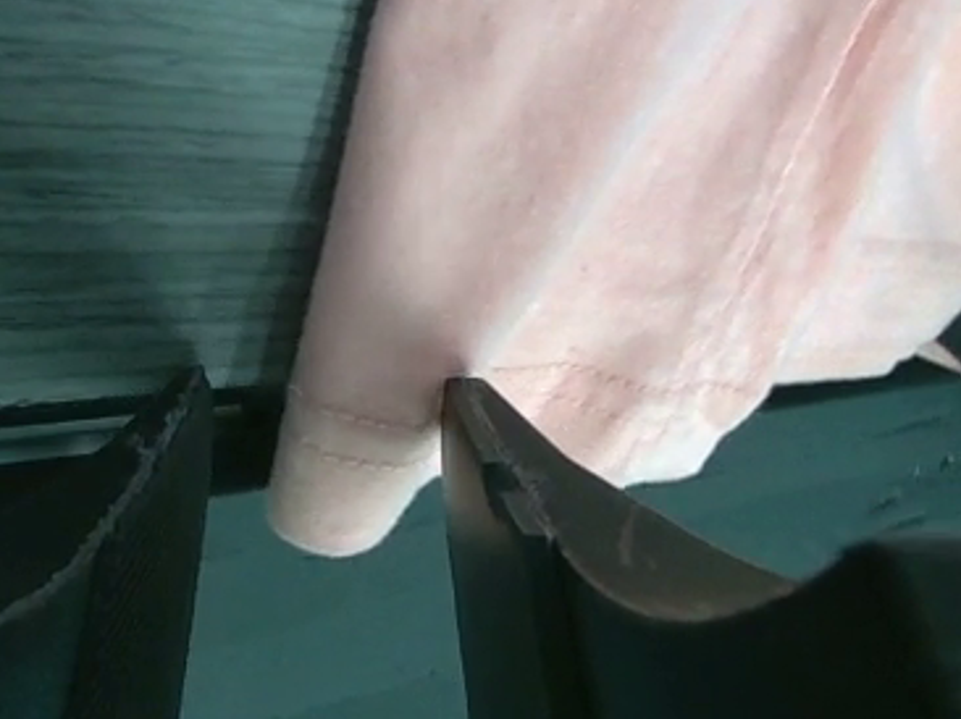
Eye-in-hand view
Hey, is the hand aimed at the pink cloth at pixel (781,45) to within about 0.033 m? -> no
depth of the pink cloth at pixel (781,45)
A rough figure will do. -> 0.17 m
